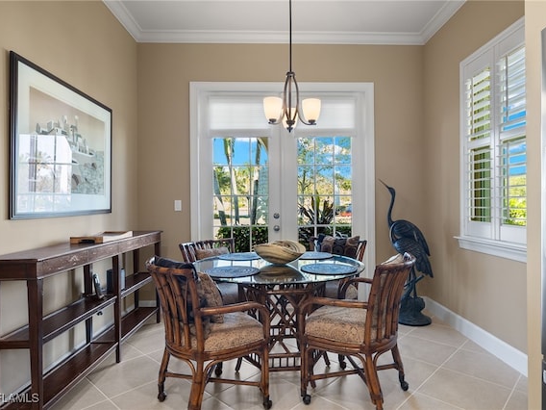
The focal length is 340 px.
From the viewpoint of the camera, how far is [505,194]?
2615 mm

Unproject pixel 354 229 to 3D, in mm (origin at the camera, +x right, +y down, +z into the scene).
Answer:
(971, 292, 4021)

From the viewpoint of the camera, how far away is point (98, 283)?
102 inches

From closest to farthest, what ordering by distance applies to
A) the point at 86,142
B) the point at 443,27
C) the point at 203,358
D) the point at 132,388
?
the point at 203,358 → the point at 132,388 → the point at 86,142 → the point at 443,27

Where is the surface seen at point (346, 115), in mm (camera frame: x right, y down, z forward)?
(870, -1049, 3981)

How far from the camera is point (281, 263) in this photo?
7.86 ft

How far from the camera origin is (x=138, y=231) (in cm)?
364

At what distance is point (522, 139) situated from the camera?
7.98 feet

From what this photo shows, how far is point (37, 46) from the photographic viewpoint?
225cm

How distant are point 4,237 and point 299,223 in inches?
108

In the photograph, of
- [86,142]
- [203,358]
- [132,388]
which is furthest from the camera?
[86,142]

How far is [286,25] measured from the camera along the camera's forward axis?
3.65m

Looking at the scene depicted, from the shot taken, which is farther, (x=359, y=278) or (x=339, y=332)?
(x=359, y=278)

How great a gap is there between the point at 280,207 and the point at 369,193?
1048 millimetres

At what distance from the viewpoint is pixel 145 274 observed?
137 inches

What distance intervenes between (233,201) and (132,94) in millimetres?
1598

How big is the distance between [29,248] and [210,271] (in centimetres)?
111

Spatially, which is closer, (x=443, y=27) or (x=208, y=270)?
(x=208, y=270)

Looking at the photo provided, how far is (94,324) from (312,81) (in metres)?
3.30

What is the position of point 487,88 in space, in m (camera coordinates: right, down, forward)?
(1.78, -0.97, 2.77)

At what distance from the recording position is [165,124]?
152 inches

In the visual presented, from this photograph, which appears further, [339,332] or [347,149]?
[347,149]

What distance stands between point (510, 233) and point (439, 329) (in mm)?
1205
